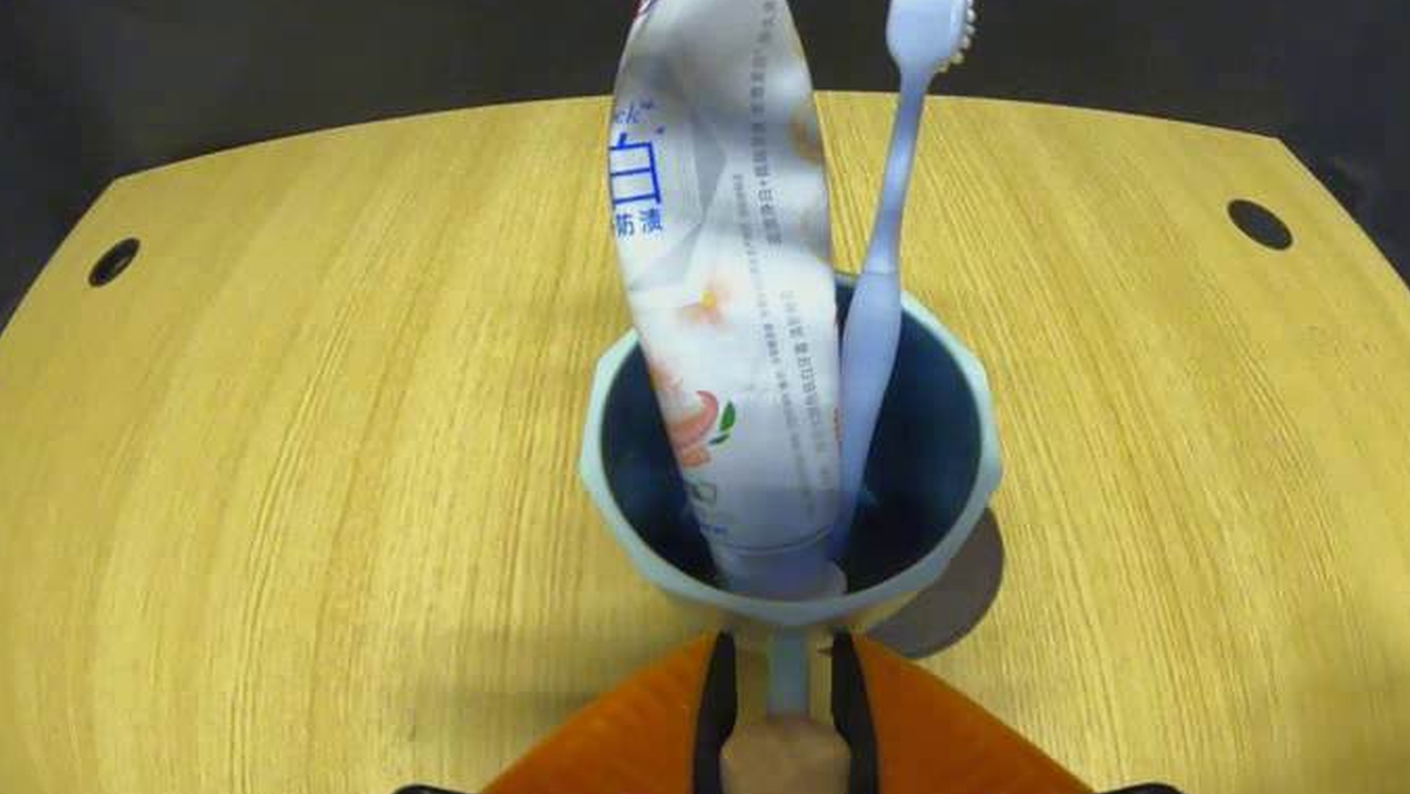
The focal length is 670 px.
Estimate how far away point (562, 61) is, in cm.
41.9
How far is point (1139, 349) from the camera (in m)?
0.301
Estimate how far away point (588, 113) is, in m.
0.423
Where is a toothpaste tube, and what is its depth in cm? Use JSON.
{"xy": [713, 128], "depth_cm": 9.1}
